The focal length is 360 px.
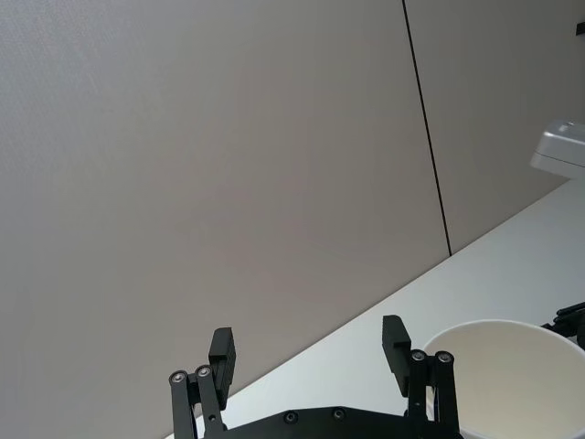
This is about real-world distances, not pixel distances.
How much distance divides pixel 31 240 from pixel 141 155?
10.8 centimetres

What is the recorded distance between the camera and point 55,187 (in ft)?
0.936

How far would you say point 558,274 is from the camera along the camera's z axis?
44.7 cm

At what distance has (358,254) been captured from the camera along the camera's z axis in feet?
1.446

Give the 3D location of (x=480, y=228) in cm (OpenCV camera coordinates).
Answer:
(28.6, 2.2, 54.9)

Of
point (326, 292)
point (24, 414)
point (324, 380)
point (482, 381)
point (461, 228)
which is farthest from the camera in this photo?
point (461, 228)

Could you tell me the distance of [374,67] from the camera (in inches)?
16.24

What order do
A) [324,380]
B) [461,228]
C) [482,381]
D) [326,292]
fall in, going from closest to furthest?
[482,381] < [324,380] < [326,292] < [461,228]

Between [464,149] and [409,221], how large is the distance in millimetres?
139

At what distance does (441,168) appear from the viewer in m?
0.489

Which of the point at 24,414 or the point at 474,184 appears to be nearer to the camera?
the point at 24,414

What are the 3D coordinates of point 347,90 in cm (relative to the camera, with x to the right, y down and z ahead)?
(6.0, -13.8, 40.0)

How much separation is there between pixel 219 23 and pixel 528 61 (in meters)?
0.483

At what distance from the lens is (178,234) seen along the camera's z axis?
0.336 metres

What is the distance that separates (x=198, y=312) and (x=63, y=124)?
203 mm

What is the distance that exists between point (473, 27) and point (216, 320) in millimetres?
492

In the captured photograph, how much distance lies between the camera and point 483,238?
54.4 cm

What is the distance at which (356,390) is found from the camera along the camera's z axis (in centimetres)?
35.5

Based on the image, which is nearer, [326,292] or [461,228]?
[326,292]

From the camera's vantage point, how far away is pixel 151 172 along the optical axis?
1.040 ft

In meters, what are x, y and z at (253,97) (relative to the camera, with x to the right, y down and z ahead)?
(-0.039, -0.114, 0.351)

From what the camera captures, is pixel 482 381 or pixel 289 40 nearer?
pixel 482 381

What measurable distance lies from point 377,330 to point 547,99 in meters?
0.482
